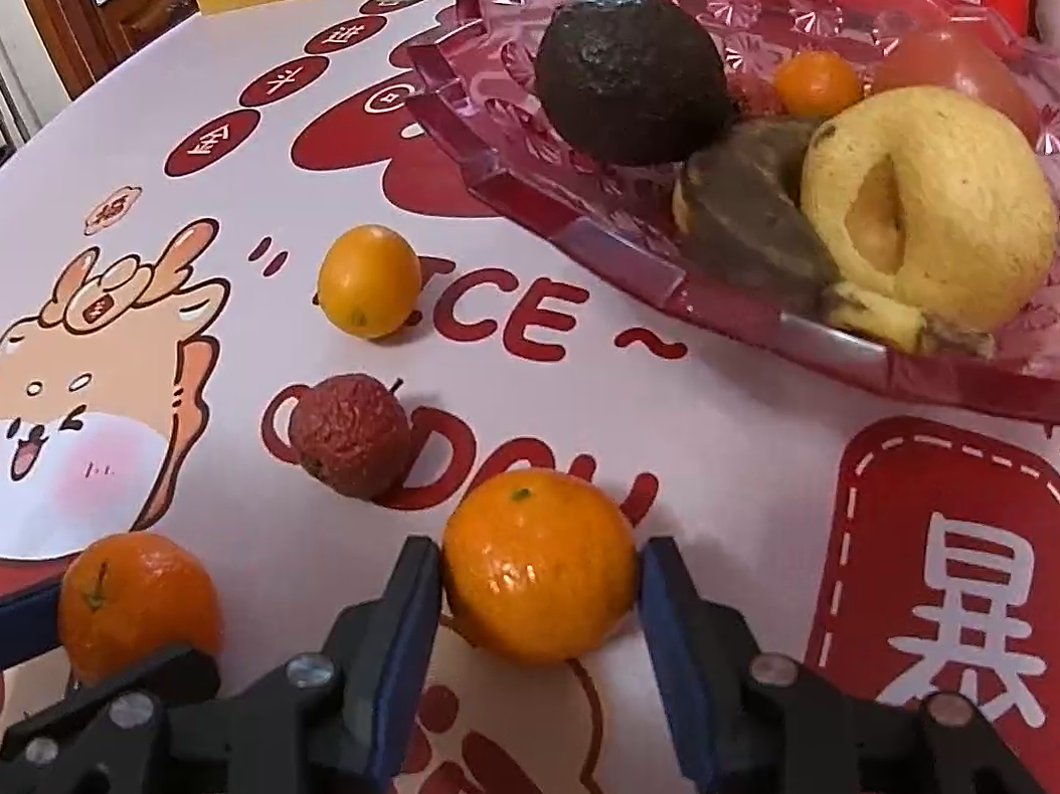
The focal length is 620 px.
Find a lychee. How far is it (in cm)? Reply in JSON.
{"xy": [346, 439], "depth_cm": 13.9}
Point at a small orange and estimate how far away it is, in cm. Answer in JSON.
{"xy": [368, 282], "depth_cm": 16.8}
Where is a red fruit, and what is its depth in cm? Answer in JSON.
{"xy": [951, 73], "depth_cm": 15.9}
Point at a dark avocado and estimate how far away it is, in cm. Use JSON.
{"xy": [630, 78], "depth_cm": 15.0}
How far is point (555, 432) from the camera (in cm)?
16.4
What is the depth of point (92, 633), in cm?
10.1
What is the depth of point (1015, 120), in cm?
15.0
